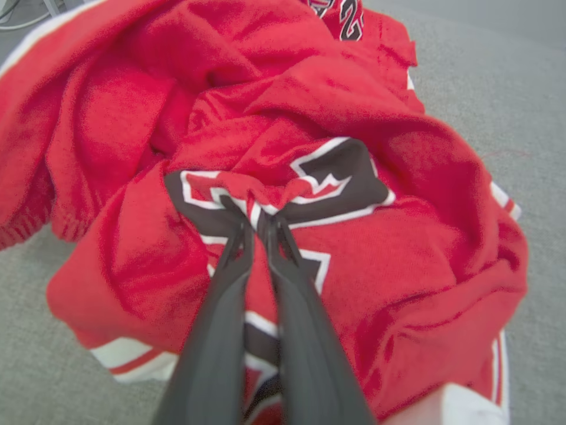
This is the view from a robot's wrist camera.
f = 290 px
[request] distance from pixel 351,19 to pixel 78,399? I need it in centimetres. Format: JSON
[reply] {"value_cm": 24.4}
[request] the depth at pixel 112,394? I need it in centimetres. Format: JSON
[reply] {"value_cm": 11.9}
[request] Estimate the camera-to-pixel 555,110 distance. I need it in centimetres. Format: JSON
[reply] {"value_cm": 22.0}
